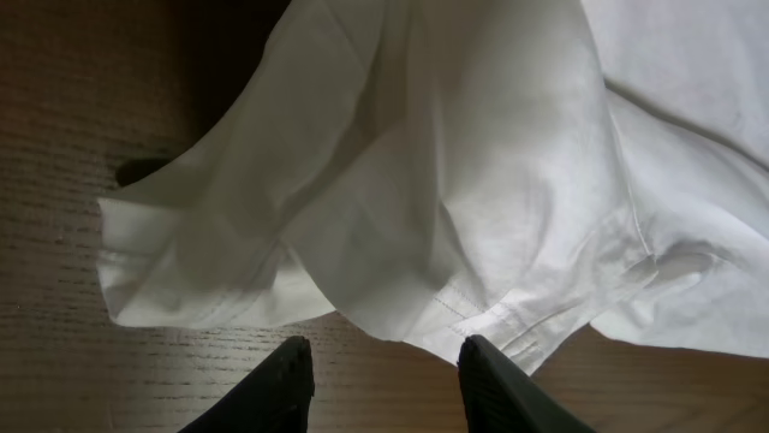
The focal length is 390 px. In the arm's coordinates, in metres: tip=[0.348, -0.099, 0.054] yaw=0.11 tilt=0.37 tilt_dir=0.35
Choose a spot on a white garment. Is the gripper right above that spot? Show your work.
White garment: at (458, 120)
Where the gripper would land: (333, 261)
Offset right in the image ≈ 0.044 m
Offset up in the image ≈ 0.049 m
Image right, in the arm's axes = (cos(yaw), sin(yaw)) = (cos(0.11), sin(0.11)) = (0.994, 0.110)
Image up, in the arm's axes = (-sin(yaw), cos(yaw)) = (-0.110, 0.994)
Move = offset right × image right + offset up × image up = 0.044 × (0.994, 0.110) + 0.049 × (-0.110, 0.994) = (0.038, 0.054) m
Goal = tip + move = (0.348, -0.099) + (0.038, 0.054) = (0.386, -0.045) m
Length of the move = √(0.038² + 0.054²) = 0.066 m
Lined up (within 0.02 m)? 0.066 ≥ 0.02, so no
